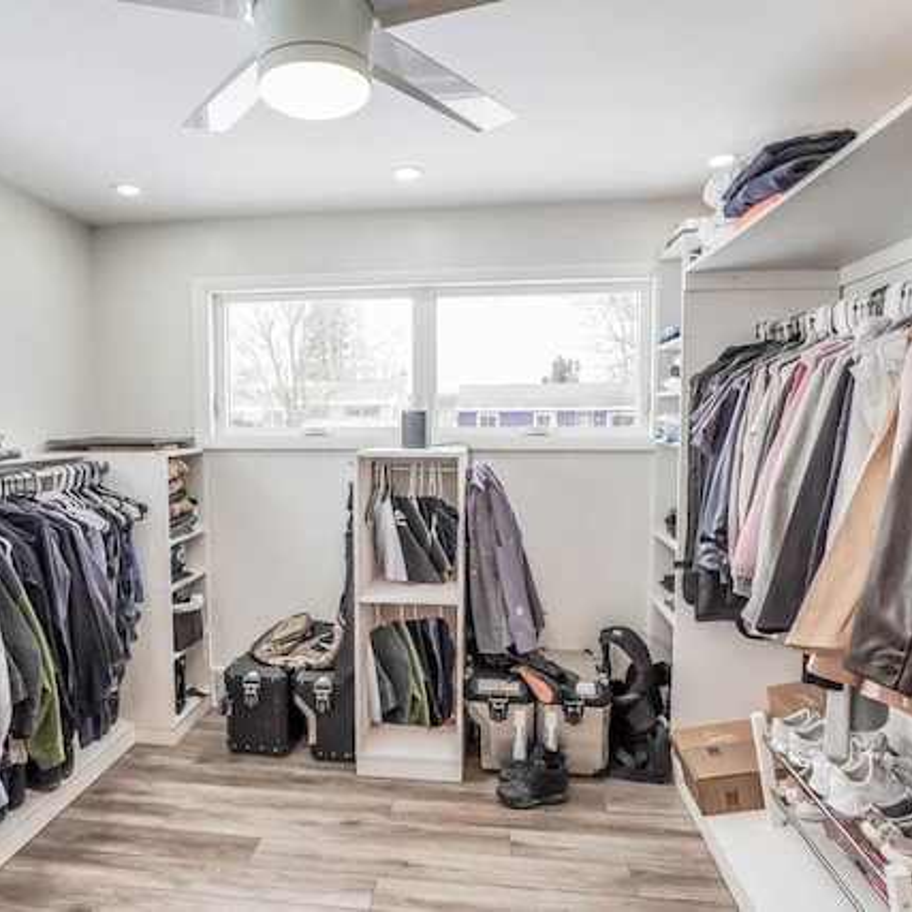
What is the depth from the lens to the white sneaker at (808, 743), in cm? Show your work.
Edge pixels: (806, 723), (806, 768)
Real span across the line of sight ≈ 12.9 cm
Span in the image = 768 - 723 = 45 px
Focal length ≈ 610 px
Depth = focal length * real span / span in the image = 610 * 12.9 / 45 = 174.9 cm
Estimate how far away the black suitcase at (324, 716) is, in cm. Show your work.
Edge pixels: (323, 670), (325, 761)
Real span across the line of sight ≈ 37.9 cm
Span in the image = sqrt((325 - 323)^2 + (761 - 670)^2) = 91 px
Depth = focal length * real span / span in the image = 610 * 37.9 / 91 = 254.1 cm
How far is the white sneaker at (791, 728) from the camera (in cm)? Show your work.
Edge pixels: (770, 739), (822, 721)
Real span across the line of sight ≈ 16.7 cm
Span in the image = sqrt((822 - 770)^2 + (739 - 721)^2) = 55 px
Depth = focal length * real span / span in the image = 610 * 16.7 / 55 = 185.2 cm
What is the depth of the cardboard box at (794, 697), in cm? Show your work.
Edge pixels: (766, 702), (824, 694)
Real span across the line of sight ≈ 20.0 cm
Span in the image = sqrt((824 - 766)^2 + (702 - 694)^2) = 59 px
Depth = focal length * real span / span in the image = 610 * 20.0 / 59 = 206.8 cm
